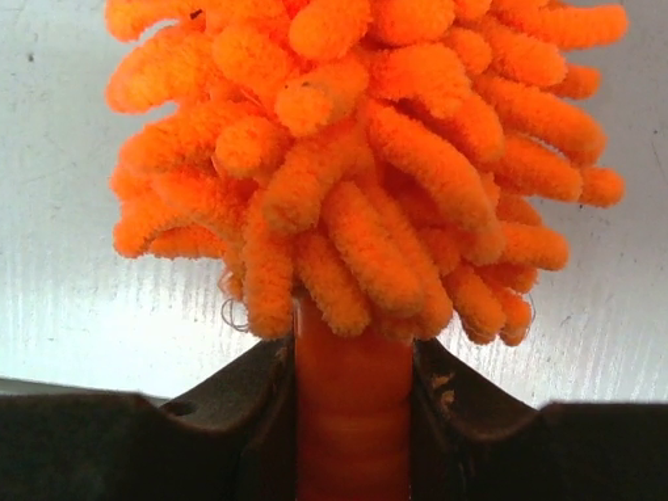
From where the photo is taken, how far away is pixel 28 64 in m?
0.188

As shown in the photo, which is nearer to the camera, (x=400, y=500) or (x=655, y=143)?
(x=400, y=500)

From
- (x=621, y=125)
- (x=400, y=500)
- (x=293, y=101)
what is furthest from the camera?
(x=621, y=125)

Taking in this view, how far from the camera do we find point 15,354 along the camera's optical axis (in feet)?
0.682

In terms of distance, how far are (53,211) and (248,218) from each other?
146 mm

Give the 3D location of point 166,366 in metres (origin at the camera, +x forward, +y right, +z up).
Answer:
(0.206, -0.065, -0.045)

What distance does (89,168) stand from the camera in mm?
193

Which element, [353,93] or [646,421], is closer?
[646,421]

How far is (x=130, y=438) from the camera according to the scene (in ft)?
0.114

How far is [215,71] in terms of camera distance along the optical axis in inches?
3.25

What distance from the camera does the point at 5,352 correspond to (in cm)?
20.8

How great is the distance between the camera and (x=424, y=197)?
86 millimetres

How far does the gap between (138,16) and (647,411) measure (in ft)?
0.296

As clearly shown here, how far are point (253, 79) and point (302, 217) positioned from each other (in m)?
0.022

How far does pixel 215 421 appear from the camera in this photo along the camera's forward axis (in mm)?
71

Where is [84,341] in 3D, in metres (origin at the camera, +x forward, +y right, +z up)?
(0.205, -0.096, -0.035)

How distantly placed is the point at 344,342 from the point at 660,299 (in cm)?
15.8

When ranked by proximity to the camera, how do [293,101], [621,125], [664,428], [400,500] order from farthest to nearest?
[621,125] → [400,500] → [293,101] → [664,428]

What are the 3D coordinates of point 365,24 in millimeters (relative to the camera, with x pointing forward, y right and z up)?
(79, 5, 34)

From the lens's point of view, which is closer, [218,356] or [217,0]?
[217,0]

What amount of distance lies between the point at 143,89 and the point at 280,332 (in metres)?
0.044

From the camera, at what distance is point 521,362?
19.9 cm

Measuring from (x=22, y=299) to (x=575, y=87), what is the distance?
0.664 ft
